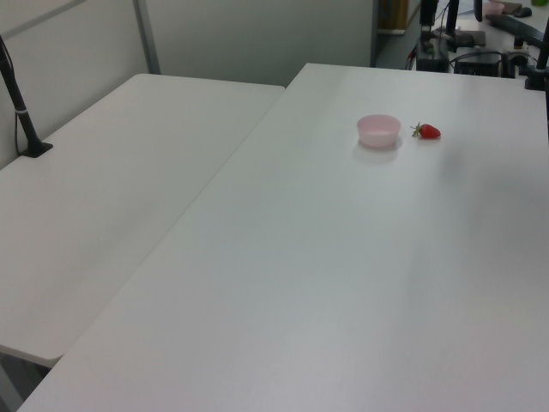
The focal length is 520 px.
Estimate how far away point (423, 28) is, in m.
1.166
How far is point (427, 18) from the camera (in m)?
1.246
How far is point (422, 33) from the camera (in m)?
1.173
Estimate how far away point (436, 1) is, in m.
1.150
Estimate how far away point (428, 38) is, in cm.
118.2
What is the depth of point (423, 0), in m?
1.117
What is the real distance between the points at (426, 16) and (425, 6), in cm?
12.3
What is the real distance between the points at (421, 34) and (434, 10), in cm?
5.6
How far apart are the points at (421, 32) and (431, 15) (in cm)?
5.4
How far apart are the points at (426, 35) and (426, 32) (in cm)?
0.8
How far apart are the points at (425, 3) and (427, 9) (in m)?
0.014
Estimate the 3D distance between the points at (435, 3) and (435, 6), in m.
0.006
